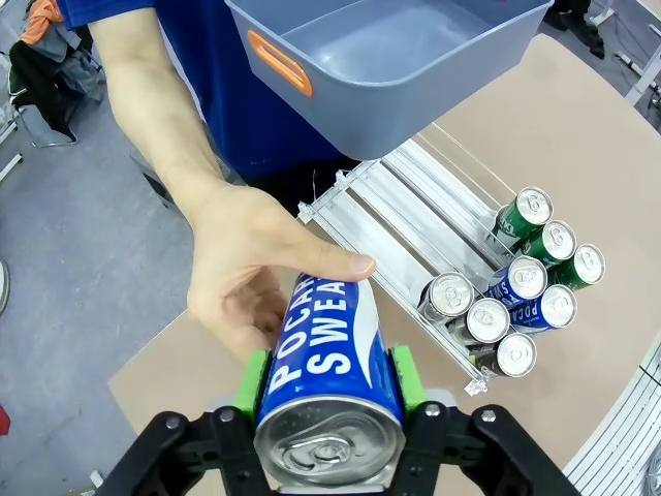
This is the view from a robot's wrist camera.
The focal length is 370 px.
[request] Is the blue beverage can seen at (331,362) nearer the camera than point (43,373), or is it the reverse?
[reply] blue beverage can seen at (331,362)
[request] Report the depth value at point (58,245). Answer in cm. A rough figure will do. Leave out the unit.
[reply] 157
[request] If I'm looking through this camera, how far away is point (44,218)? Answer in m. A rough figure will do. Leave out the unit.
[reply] 1.63
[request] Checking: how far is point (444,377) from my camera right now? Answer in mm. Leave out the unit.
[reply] 497
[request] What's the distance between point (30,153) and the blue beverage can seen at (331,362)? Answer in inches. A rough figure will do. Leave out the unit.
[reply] 105
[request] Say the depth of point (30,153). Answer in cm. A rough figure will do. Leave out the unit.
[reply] 179
